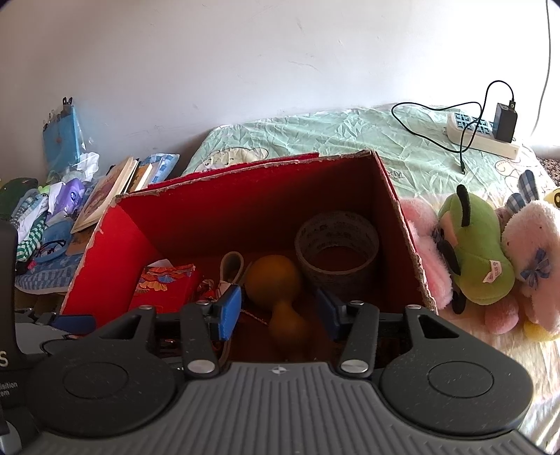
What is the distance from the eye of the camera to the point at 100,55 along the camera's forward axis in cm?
46.0

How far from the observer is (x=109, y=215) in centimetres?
25.1

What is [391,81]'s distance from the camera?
48.9 centimetres

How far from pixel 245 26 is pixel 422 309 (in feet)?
1.94

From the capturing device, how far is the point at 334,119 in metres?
0.53

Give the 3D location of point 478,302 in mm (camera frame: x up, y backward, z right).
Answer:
(-67, -175, 176)

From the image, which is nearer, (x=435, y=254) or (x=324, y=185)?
(x=435, y=254)

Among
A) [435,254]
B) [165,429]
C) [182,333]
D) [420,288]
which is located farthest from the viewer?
[435,254]

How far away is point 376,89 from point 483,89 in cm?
29.9

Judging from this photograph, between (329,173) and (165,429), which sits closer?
(165,429)

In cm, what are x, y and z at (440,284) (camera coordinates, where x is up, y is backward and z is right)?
(-4.8, -18.7, 13.5)

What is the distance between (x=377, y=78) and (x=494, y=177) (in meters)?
0.33

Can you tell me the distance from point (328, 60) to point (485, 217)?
461 mm

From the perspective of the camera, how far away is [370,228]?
0.829 feet

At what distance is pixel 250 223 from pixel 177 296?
0.372 feet

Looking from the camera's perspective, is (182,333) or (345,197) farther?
(345,197)

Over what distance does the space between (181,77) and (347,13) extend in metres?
0.41

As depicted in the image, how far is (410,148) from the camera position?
16.42 inches

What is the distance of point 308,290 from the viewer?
0.870ft

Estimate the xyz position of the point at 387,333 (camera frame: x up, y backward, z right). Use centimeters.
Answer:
(-3.9, -8.4, 3.9)

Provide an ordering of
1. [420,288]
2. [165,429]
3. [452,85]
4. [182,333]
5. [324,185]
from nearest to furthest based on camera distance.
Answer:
[165,429]
[182,333]
[420,288]
[324,185]
[452,85]

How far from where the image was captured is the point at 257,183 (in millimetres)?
250

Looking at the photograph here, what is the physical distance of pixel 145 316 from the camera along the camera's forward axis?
7.5cm
